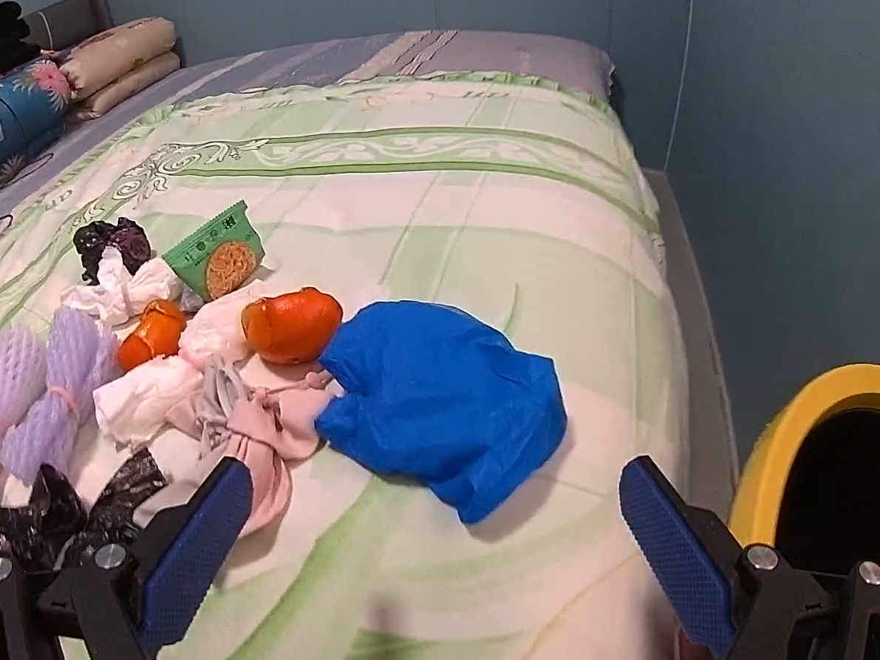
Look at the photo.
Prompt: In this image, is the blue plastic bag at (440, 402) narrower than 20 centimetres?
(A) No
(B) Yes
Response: (B)

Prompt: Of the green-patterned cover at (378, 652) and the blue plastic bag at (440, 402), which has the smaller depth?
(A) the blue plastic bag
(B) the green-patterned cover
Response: (B)

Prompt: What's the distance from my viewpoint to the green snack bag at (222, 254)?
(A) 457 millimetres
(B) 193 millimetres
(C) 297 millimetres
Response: (C)

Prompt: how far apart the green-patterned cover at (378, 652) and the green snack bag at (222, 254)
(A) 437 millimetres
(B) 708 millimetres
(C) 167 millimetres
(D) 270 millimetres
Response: (D)

